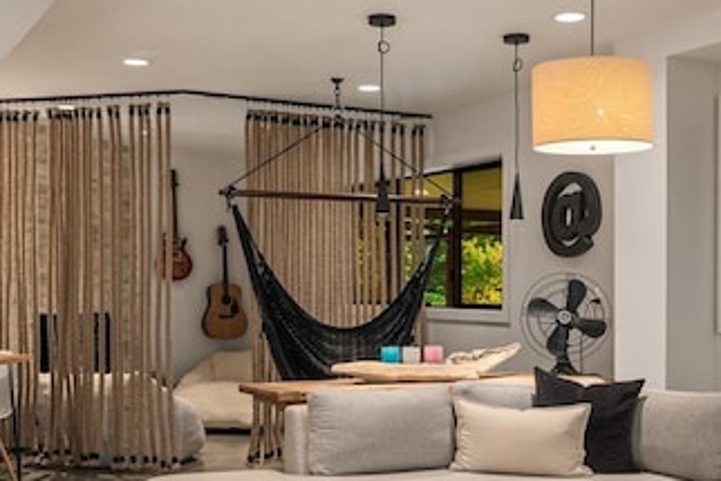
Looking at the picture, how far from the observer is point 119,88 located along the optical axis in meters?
7.24

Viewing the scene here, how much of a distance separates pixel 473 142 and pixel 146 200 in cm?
230

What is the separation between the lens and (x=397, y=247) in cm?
792

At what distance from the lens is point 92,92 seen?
289 inches

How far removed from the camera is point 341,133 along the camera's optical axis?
25.9ft

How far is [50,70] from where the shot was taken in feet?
21.8

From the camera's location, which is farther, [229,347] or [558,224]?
[229,347]

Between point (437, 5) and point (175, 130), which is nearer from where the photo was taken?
point (437, 5)

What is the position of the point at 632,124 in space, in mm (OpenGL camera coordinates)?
(1007, 428, -4143)

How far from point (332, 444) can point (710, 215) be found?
2.63 meters

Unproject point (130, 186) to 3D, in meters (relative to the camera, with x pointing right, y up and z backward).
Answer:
(-1.46, 0.34, -7.19)

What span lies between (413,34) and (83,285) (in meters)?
2.79

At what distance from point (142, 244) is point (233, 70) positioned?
51.6 inches

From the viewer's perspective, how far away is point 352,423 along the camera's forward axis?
170 inches

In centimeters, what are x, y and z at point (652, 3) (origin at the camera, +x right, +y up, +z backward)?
(135, 109, -523)

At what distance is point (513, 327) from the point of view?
751 cm

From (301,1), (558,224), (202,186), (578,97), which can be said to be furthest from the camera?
(202,186)

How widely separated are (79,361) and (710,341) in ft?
12.8

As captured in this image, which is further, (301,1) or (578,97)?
(301,1)

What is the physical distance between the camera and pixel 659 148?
18.8ft

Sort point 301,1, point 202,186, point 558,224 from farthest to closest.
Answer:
point 202,186
point 558,224
point 301,1

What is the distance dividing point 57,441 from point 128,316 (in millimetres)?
957

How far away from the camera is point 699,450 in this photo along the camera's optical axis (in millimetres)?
4161
